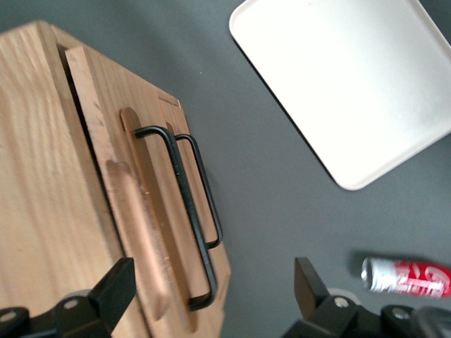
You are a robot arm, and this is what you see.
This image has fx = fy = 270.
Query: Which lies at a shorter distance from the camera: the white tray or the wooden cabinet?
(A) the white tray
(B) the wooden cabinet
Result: (B)
